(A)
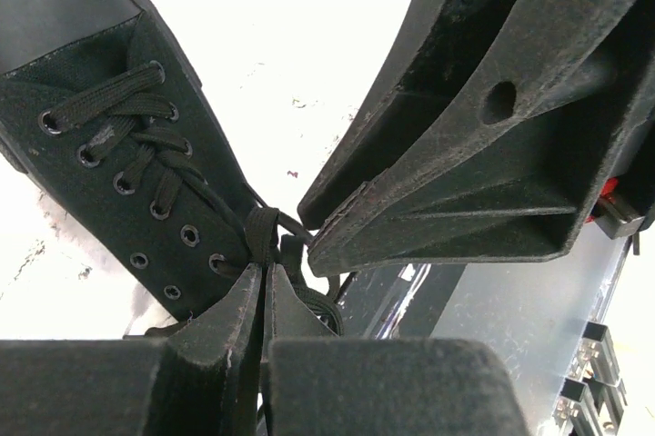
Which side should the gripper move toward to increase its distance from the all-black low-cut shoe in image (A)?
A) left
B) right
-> B) right
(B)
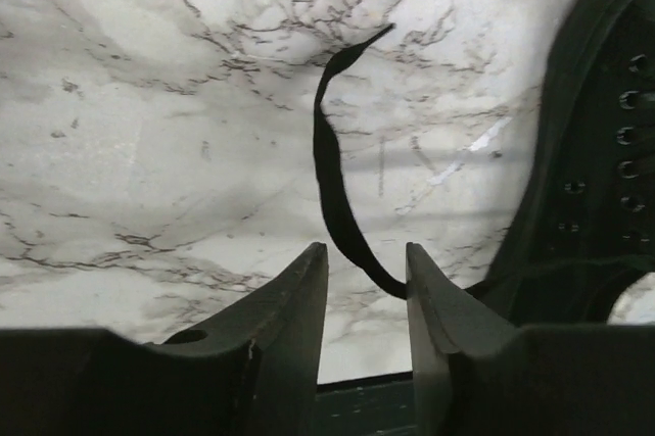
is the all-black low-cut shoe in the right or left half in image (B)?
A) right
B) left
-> A) right
